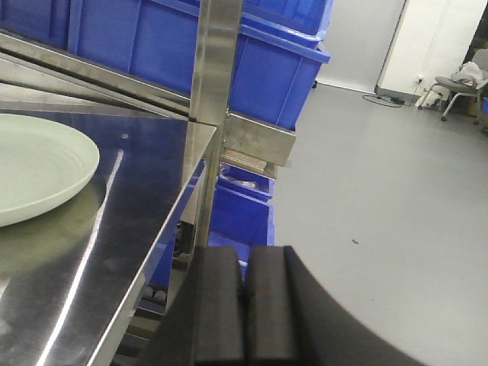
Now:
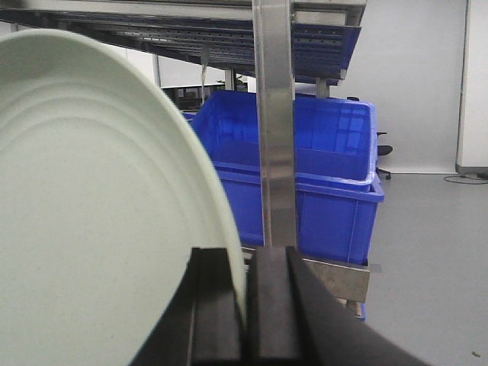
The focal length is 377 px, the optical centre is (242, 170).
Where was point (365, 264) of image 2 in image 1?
[293, 129]
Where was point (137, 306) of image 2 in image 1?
out of view
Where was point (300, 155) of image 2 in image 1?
[244, 10]
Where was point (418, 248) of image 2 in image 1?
[326, 152]
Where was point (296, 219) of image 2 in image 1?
[233, 63]
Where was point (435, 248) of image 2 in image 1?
[341, 154]
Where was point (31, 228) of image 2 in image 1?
out of view
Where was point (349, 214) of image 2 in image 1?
[289, 72]
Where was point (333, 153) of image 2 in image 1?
[280, 16]
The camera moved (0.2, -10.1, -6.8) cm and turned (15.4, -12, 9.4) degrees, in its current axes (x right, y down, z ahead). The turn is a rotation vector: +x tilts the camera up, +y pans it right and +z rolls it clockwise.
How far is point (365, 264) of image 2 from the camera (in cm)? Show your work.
Match in image 1: (293, 129)
Lens distortion: small
Without the rotation = (293, 129) rotated by (-15.4, 12, -9.4) degrees = (378, 216)
Disparity in y = 216 - 264 = -48 px
Pixels from centre = 216 - 170 = 46 px
Depth = (focal length × move down - pixels from centre × move ahead) / disparity = (377 × (-10.1) - 46 × (-6.8)) / (-48) = (-3807.7 - (-312.8)) / (-48) = -3494.9 / (-48) = 72.8 cm
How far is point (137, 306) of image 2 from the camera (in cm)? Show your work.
Match in image 1: out of view, so can't triangulate
Estimated depth ≈ 15.0 cm
